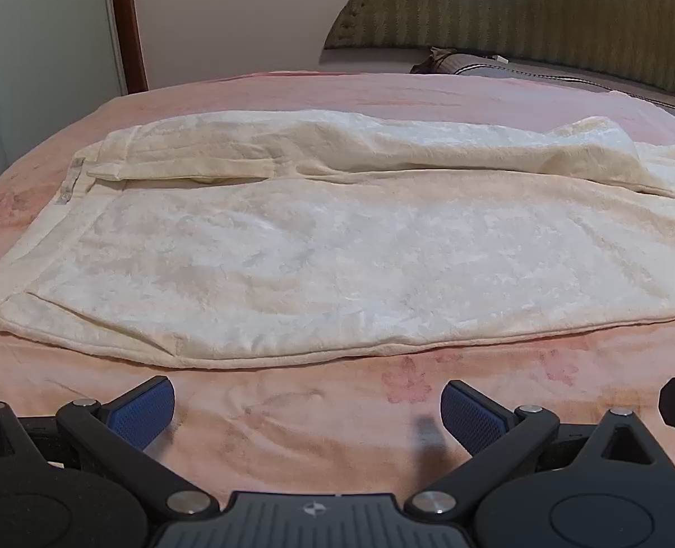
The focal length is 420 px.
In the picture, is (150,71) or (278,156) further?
(150,71)

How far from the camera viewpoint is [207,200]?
0.992 feet

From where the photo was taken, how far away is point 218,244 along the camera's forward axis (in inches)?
10.12

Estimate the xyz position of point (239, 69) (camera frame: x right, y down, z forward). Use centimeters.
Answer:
(-36.7, -78.7, 143.7)

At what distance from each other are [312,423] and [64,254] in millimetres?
216

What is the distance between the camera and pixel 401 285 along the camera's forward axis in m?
0.22

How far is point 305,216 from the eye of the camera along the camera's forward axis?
0.28 m

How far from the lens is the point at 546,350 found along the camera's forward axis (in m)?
0.19

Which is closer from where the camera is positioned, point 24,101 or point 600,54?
point 24,101

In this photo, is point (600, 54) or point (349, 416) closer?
point (349, 416)

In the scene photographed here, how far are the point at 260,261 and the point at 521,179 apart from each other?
0.22 m

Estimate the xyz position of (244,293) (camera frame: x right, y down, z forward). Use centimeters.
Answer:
(-4.9, 1.0, 21.7)

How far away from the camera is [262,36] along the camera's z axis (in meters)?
1.36

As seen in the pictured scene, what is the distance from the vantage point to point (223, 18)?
4.290 ft

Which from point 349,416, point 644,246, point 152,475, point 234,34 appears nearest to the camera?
point 152,475

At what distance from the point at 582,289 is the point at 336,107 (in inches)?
16.60

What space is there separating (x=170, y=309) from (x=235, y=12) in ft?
4.91

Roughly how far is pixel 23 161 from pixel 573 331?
594 millimetres

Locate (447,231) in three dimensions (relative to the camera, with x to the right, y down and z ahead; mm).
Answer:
(72, -28, 266)

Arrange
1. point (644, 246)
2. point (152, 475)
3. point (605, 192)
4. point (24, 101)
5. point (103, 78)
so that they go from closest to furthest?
1. point (152, 475)
2. point (644, 246)
3. point (605, 192)
4. point (24, 101)
5. point (103, 78)

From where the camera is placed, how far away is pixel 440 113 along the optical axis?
523 mm

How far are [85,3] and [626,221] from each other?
157.3 centimetres

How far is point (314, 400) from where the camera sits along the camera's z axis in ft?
0.56
